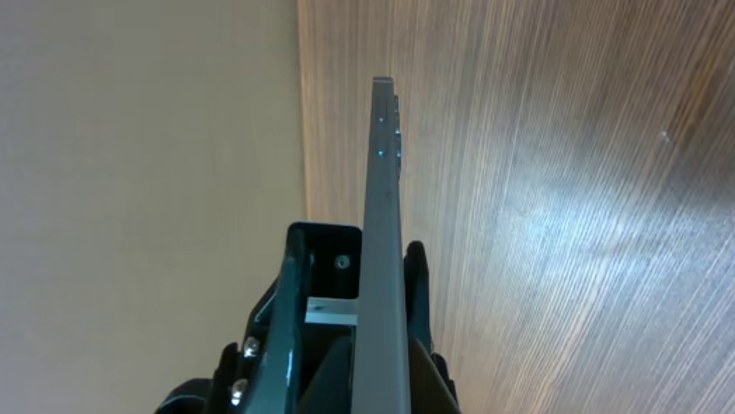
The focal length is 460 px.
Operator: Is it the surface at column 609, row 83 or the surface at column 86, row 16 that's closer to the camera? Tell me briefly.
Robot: The surface at column 609, row 83 is nearer the lens.
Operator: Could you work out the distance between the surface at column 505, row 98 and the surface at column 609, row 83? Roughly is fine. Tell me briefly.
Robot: Estimated: 8 centimeters.
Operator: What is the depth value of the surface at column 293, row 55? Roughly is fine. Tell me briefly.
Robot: Close to 53 centimeters.
